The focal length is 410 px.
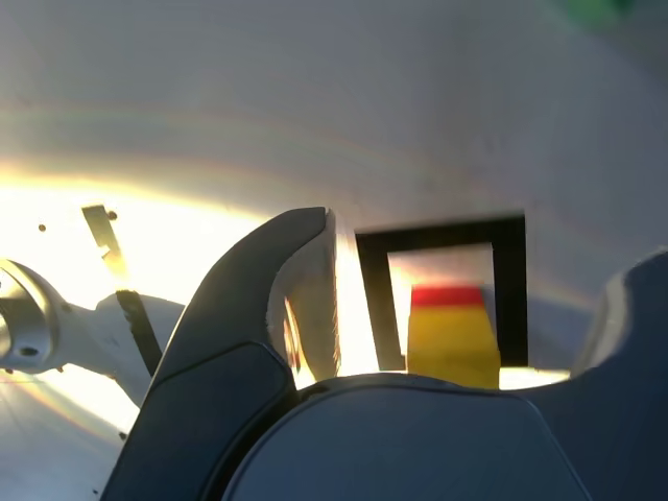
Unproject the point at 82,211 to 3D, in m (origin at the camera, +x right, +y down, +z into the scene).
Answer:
(-0.176, -0.028, 0.287)

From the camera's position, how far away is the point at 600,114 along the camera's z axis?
0.667ft

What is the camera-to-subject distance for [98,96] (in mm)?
253

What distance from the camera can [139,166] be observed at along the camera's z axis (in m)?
0.265

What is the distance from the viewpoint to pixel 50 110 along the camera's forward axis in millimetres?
263

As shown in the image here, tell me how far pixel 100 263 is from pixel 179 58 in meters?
0.161

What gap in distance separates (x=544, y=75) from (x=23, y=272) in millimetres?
383

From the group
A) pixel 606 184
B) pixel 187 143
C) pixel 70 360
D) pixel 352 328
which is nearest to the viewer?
pixel 606 184

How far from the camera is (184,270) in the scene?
0.288 meters

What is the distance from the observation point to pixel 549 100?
0.206 m

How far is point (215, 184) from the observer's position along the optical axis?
0.848ft

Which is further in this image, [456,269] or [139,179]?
[139,179]

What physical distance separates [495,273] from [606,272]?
0.200ft

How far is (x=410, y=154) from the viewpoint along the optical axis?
0.749 ft

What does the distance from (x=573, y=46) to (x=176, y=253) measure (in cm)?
26.2

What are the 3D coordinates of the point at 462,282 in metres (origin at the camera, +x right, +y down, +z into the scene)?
(0.081, 0.019, 0.250)

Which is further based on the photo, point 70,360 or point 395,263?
point 70,360

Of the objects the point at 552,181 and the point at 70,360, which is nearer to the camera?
the point at 552,181

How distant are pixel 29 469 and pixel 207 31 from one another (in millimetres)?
466

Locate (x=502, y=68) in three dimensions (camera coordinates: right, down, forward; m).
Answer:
(0.087, -0.092, 0.204)

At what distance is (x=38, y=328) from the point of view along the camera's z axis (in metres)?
0.325

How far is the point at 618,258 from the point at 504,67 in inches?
4.89

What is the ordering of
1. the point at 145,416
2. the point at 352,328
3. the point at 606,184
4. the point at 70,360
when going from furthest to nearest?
1. the point at 70,360
2. the point at 352,328
3. the point at 606,184
4. the point at 145,416
